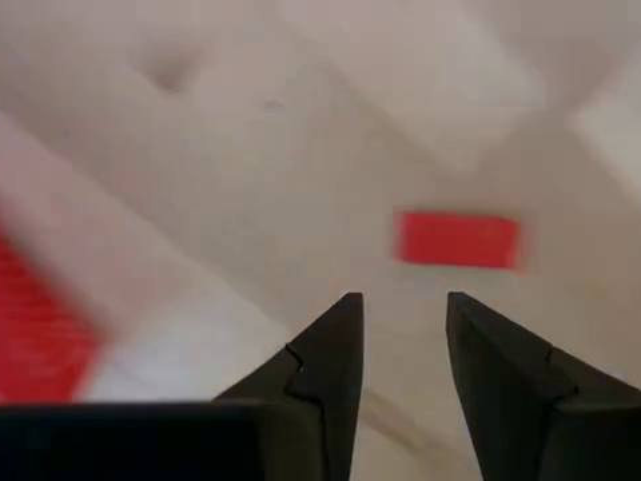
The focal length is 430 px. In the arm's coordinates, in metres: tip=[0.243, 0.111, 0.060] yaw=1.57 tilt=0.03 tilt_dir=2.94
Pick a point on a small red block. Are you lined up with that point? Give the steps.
Small red block: at (458, 238)
Where the gripper would land: (395, 227)
Gap right in the image ≈ 0.026 m
Gap up in the image ≈ -0.004 m
Image right, in the arm's axes = (cos(yaw), sin(yaw)) = (cos(1.57), sin(1.57)) = (0.001, 1.000)
Image up, in the arm's axes = (-sin(yaw), cos(yaw)) = (-1.000, 0.001)
Move = gap right · image right + gap up · image up = 0.026 · (0.001, 1.000) + (-0.004) · (-1.000, 0.001) = (0.004, 0.026) m
New position = tip + move = (0.243, 0.111) + (0.004, 0.026) = (0.247, 0.137) m
Length of the move = √(0.004² + 0.026²) = 0.026 m
Lined up (within 0.02 m)? 0.026 ≥ 0.02, so no
